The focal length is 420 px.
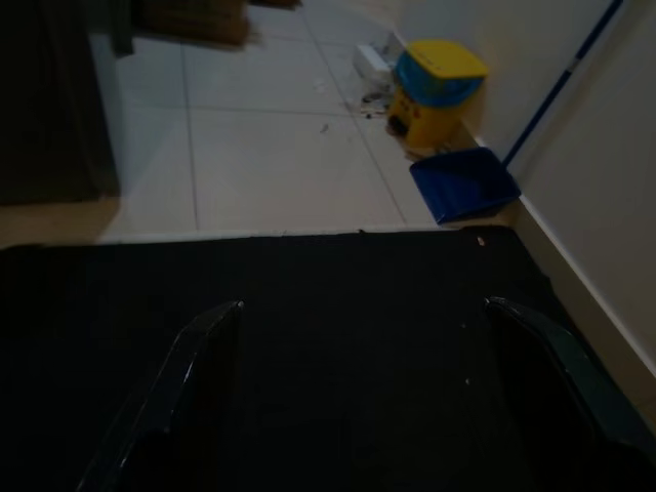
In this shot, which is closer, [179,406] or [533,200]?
[179,406]

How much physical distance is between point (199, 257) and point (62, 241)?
29.9 centimetres

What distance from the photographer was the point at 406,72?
4.554ft

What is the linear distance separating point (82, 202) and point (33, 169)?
0.129m

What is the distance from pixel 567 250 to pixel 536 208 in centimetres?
15.7

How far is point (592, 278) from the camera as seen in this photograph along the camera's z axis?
104.4cm

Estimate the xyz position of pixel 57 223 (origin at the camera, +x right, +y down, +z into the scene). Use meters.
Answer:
(-0.618, -0.039, 0.947)

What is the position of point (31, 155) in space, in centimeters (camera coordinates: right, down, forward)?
(-62.6, -18.1, 87.4)

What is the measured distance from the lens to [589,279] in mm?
1049

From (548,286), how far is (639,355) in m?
0.259

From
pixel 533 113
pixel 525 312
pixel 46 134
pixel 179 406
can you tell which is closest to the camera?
pixel 179 406

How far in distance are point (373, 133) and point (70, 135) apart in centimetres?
96.4

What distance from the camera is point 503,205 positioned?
4.147ft

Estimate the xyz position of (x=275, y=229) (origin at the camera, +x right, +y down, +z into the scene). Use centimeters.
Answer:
(-13.7, -3.1, 108.6)

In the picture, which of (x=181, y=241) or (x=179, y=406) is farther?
(x=181, y=241)

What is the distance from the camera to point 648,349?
0.927 m

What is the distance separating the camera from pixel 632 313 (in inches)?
37.59

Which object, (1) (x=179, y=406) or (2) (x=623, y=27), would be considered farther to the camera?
(2) (x=623, y=27)

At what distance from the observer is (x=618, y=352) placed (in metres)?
0.970

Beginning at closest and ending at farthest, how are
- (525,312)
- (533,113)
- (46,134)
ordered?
1. (525,312)
2. (46,134)
3. (533,113)

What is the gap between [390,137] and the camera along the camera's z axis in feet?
4.956

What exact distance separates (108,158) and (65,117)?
0.391ft

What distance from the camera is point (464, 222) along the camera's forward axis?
49.73 inches
